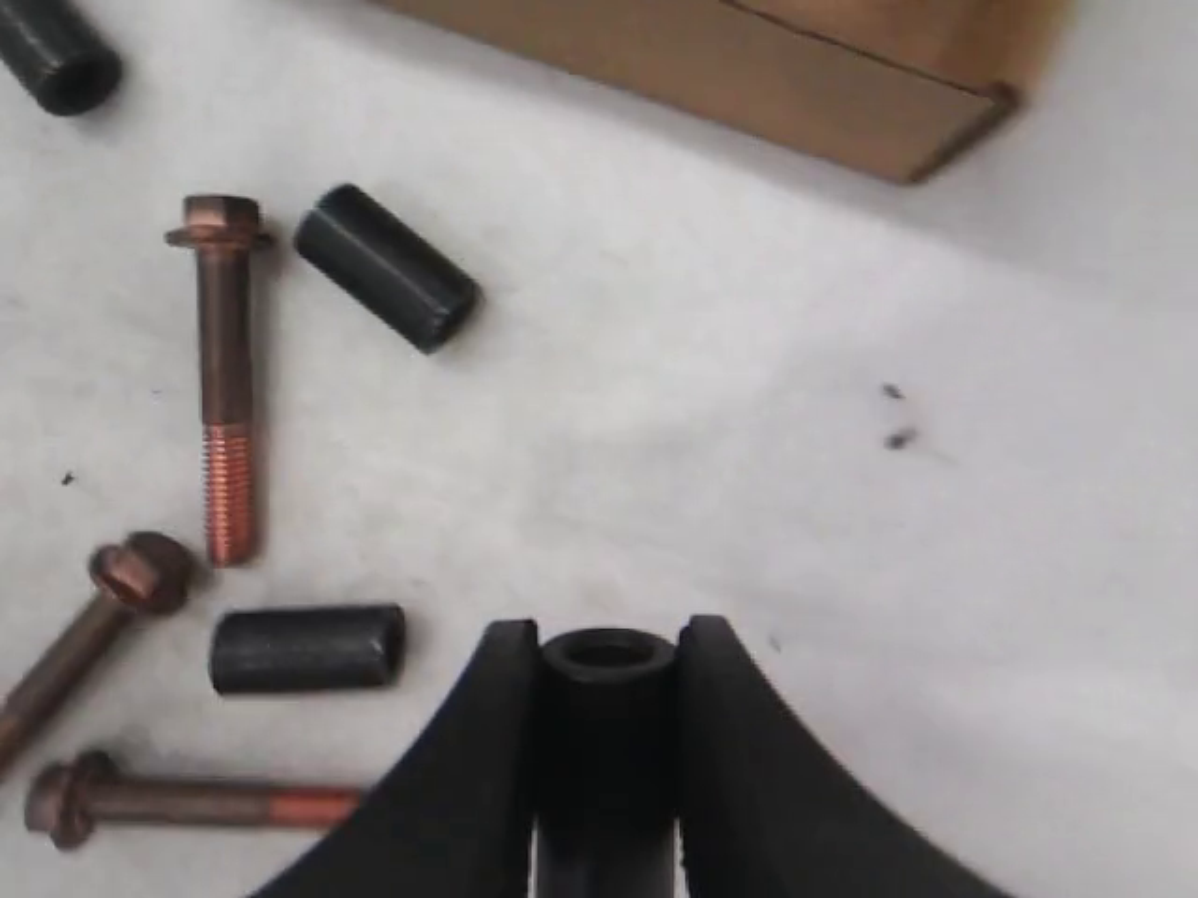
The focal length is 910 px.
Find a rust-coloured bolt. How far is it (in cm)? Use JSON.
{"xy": [221, 225], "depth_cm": 17.1}
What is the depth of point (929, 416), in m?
0.185
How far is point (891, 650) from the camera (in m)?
0.186
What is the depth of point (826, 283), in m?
0.183
